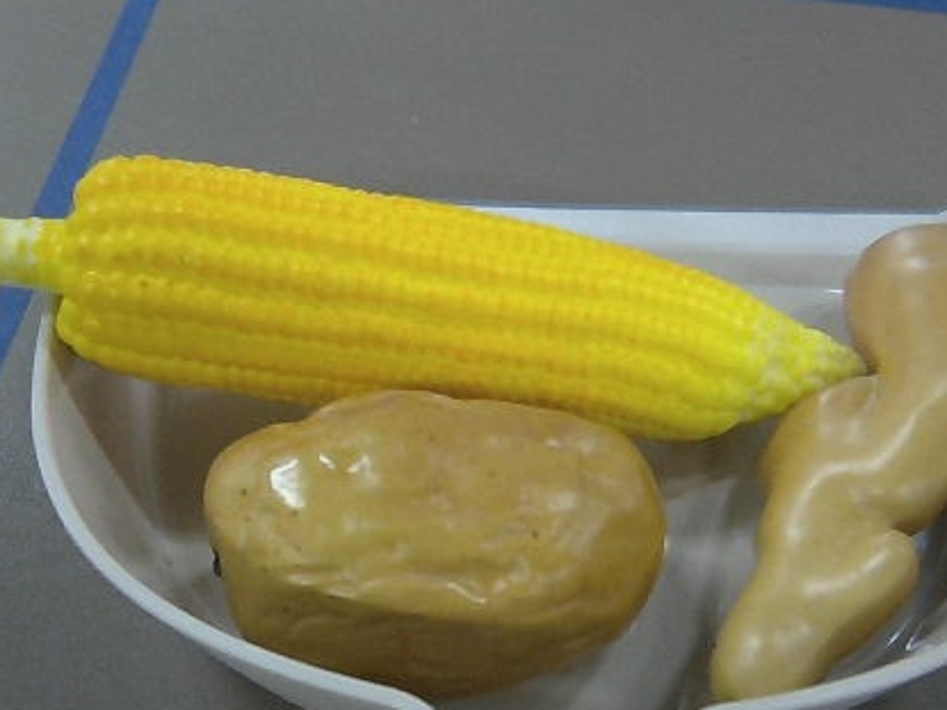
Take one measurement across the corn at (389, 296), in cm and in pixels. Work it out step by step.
True size: about 4.0 cm
Edges: (376, 390), (403, 200)
Apparent size = sqrt((403 - 376)^2 + (390 - 200)^2) = 192 px
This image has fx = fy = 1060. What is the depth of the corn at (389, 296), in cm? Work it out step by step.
Distance = focal length * true size / apparent size = 1060 * 4.0 / 192 = 22.1 cm
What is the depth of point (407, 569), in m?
0.198
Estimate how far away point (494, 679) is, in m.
0.213
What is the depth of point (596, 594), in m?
0.205
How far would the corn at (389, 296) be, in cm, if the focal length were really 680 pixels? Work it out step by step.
Distance = focal length * true size / apparent size = 680 * 4.0 / 192 = 14.2 cm
